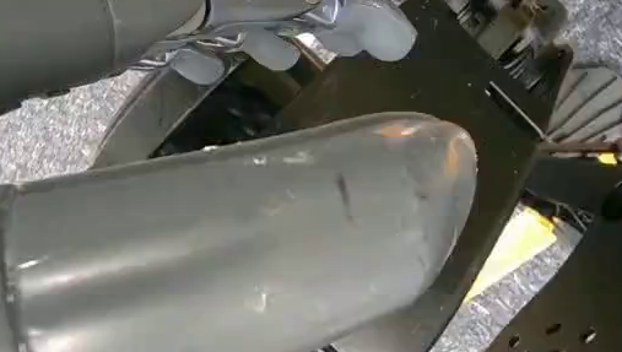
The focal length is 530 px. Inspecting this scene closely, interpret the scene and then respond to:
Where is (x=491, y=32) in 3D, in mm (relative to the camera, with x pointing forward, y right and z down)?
(292, 97, -78)

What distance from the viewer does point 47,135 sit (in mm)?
1200

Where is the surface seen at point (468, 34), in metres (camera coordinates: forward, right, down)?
(0.275, 0.080, -0.072)

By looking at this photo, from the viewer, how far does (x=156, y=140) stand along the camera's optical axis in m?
0.199

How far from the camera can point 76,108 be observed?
3.744 feet

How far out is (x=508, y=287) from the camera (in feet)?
3.216

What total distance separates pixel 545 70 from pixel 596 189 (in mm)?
154

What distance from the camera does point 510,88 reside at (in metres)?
0.272

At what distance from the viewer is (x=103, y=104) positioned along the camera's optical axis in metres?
1.116

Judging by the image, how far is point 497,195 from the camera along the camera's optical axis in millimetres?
238

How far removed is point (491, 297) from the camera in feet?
3.279

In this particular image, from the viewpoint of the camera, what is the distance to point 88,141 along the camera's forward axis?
117.2 cm

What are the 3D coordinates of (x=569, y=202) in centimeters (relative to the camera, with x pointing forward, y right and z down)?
(45.1, 21.6, 2.3)
